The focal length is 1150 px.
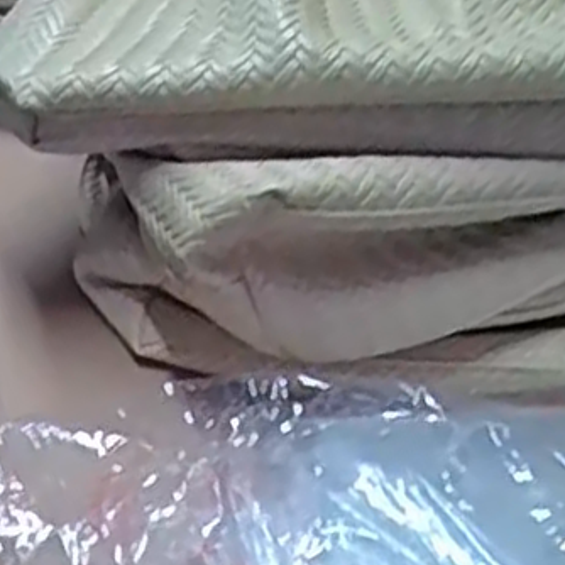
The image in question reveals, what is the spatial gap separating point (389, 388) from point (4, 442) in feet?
0.50

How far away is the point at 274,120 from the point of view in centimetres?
45.7

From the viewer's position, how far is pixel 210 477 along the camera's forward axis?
44.4cm

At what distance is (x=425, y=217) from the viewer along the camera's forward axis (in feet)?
1.48

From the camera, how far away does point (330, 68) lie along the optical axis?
0.44 metres

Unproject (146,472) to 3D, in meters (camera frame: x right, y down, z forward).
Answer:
(-0.053, 0.073, 0.439)

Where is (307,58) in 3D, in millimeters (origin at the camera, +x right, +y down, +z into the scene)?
(9, -83, 436)

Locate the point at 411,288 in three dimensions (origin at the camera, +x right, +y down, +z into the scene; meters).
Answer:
(0.053, 0.003, 0.475)

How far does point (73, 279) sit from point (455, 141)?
191mm

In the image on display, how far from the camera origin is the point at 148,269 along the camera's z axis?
1.645 ft

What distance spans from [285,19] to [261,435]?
160 mm

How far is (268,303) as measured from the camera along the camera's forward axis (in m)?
0.46

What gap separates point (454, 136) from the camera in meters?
0.47

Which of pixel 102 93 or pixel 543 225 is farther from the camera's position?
pixel 543 225

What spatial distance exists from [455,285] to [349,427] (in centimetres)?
7.7

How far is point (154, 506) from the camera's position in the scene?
1.436 feet

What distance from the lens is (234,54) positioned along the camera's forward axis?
444mm

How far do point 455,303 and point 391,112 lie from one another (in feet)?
0.27

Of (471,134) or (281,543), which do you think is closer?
(281,543)

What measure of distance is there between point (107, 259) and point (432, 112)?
6.39 inches
